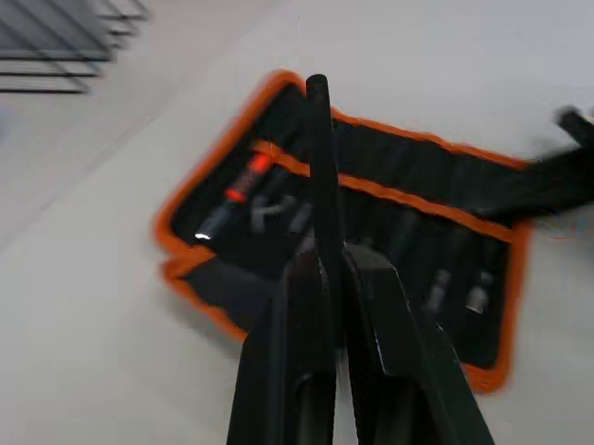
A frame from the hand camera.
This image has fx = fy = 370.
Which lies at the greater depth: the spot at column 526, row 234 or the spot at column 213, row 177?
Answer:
the spot at column 213, row 177
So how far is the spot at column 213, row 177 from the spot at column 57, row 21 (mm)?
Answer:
251 millimetres
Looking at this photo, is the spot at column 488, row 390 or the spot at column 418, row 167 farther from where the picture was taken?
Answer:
the spot at column 418, row 167
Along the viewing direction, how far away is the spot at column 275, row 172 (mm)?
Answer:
251 millimetres
